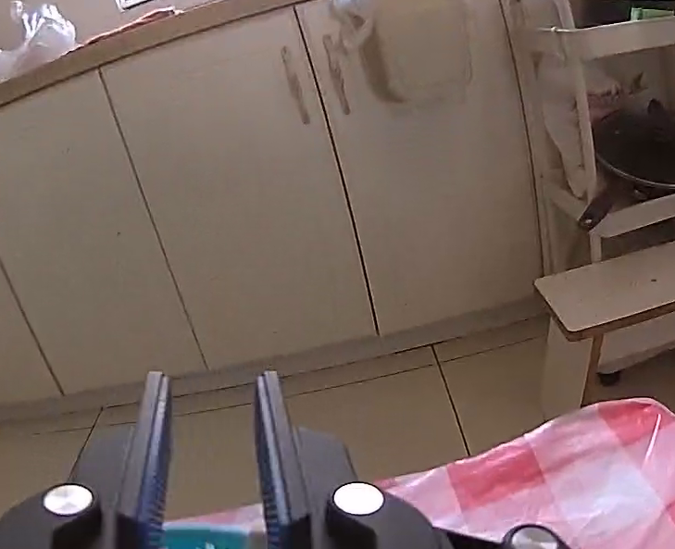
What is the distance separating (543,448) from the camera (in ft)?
1.132

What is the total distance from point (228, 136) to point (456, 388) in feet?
2.118

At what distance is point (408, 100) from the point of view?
89.7cm

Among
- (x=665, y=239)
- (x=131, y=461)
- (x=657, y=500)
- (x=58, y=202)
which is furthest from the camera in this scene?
(x=58, y=202)

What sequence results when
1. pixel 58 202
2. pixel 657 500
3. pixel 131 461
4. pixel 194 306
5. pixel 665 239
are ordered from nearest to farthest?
pixel 131 461
pixel 657 500
pixel 665 239
pixel 58 202
pixel 194 306

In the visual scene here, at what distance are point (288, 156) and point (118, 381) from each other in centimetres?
64.1

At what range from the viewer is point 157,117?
963mm

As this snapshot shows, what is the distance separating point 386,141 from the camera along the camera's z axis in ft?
3.306

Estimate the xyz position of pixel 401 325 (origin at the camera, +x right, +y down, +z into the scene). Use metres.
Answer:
(0.134, 0.105, 1.179)

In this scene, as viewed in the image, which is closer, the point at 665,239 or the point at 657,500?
the point at 657,500

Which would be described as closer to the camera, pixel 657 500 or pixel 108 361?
pixel 657 500

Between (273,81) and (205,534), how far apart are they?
0.897 meters

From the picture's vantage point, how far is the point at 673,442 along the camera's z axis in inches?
12.31

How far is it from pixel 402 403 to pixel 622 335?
448 mm

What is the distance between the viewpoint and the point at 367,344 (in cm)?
119.9

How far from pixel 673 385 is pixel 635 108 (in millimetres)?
501

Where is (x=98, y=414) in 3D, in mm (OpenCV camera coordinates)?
(-551, 337, 1232)

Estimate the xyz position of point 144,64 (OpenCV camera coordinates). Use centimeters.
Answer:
(-33.1, -37.5, 92.1)

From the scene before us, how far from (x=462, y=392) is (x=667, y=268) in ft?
1.510

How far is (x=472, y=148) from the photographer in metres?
1.021

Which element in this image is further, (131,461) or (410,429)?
(410,429)

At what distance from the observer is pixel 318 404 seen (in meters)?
1.139

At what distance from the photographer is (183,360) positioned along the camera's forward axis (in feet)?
3.900
